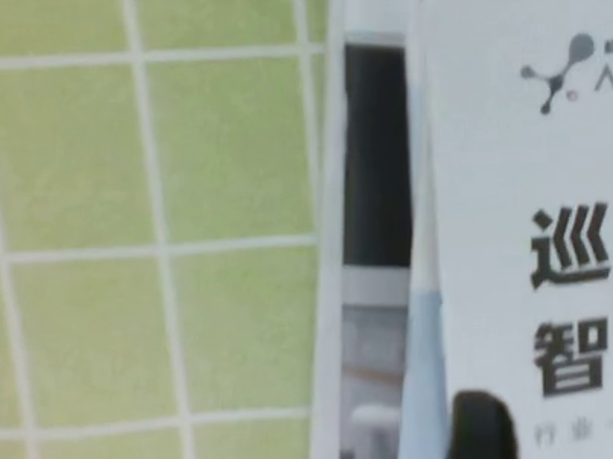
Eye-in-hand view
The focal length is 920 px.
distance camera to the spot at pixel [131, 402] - 26.2cm
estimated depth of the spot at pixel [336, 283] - 24.2cm
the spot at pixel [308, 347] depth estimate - 25.7cm
